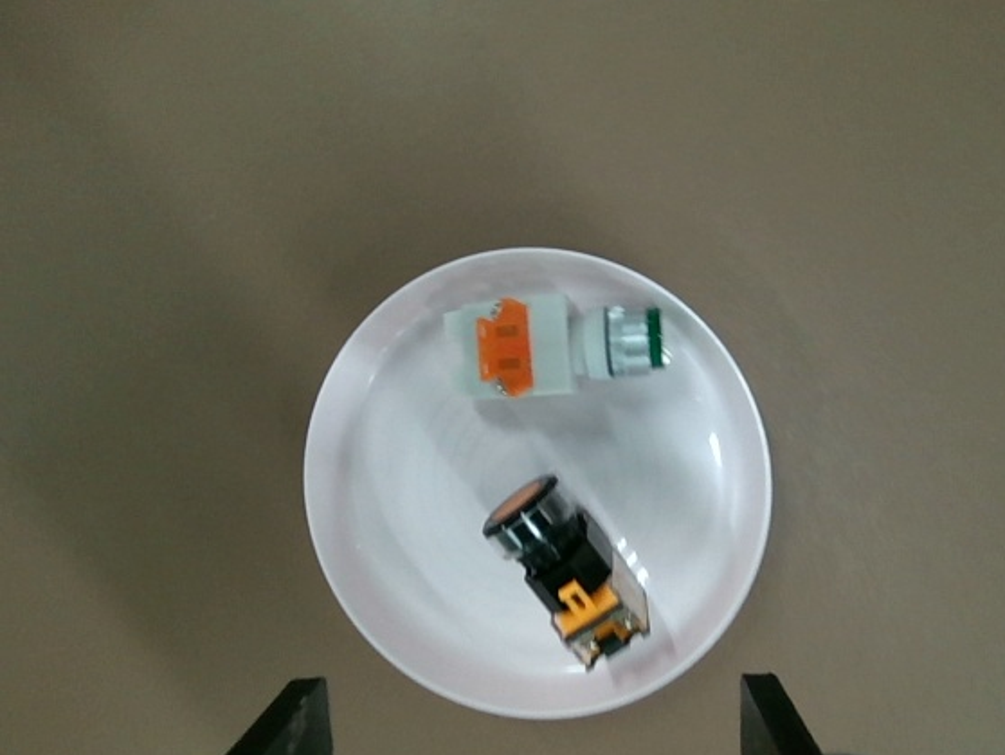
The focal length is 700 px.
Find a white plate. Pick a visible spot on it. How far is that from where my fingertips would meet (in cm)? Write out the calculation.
Where the fingertips would meet: at (534, 687), depth ≈ 16.4 cm
White plate: at (661, 453), depth ≈ 27.9 cm
Ahead = object depth - fingertip depth = 27.9 - 16.4 = 11.5 cm
Right of the fingertips ≈ 4.3 cm
Down from the fingertips ≈ -5.2 cm
Total distance = √(ahead² + right² + down²) = √(11.5² + 4.3² + (-5.2)²) = 13.3 cm
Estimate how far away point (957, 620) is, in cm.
27.2
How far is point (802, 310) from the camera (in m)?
0.271
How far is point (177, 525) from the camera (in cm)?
30.9
